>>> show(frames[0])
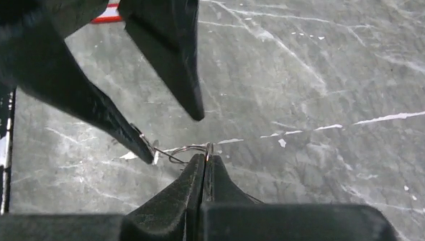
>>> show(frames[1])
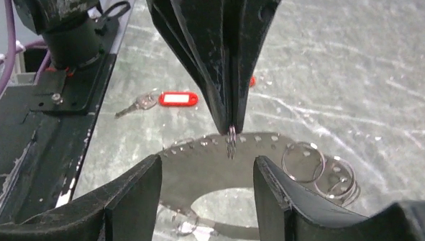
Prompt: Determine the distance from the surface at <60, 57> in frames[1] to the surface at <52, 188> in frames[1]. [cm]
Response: 17.4 cm

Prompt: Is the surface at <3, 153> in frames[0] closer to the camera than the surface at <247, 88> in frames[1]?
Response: no

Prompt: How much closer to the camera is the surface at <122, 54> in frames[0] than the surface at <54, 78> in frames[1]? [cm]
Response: 7.3 cm

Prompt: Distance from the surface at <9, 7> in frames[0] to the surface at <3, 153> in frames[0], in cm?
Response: 26.3 cm

